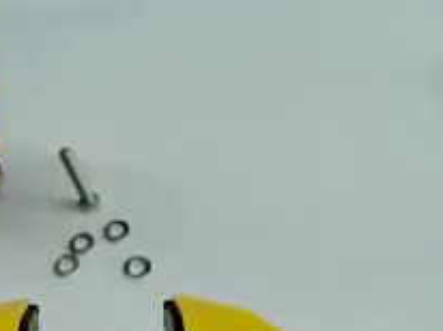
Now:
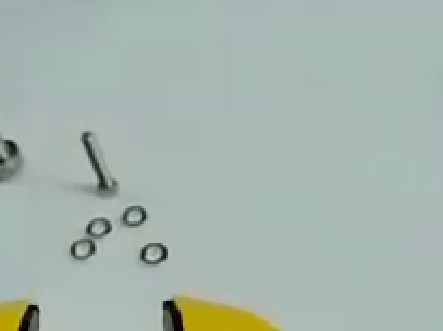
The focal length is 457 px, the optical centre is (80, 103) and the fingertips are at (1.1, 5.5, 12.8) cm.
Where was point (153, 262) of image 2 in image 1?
[137, 275]
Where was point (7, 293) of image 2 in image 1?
[2, 297]
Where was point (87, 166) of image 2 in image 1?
[66, 182]
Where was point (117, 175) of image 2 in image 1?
[97, 189]
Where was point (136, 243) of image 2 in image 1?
[119, 257]
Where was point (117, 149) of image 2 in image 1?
[97, 161]
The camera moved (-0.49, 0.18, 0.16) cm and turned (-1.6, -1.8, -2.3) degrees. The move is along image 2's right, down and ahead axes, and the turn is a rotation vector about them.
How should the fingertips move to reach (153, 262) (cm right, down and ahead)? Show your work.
Same point in image 1: (137, 275)
Lens distortion: too large to triangulate
Depth ~ 29.2 cm
Right of the camera ~ 4.9 cm
Down from the camera ~ 10.7 cm
Offset = (right, down, depth) - fingertips = (4.9, 10.7, 29.2) - (1.1, 5.5, 12.8) = (3.8, 5.2, 16.4) cm
Would closing now pinch that exact spot? no
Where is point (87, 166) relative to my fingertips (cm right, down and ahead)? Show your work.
Same point in image 1: (66, 182)
Lens distortion: small
With the camera's turn undone = (66, 182) rotated by (1.6, 1.8, 2.3) degrees = (78, 169)
Parallax in x = 78 - 87 = -9 px, too small to triangulate
Depth ~ 38.1 cm
Right of the camera = (x - centre x) * depth / focal length = (87 - 80) * 38.1 / 457 = 0.6 cm
Down from the camera = (y - centre y) * depth / focal length = (166 - 103) * 38.1 / 457 = 5.3 cm
Offset = (right, down, depth) - fingertips = (0.6, 5.3, 38.1) - (1.1, 5.5, 12.8) = (-0.5, -0.2, 25.3) cm
Would closing now pinch that exact spot? no
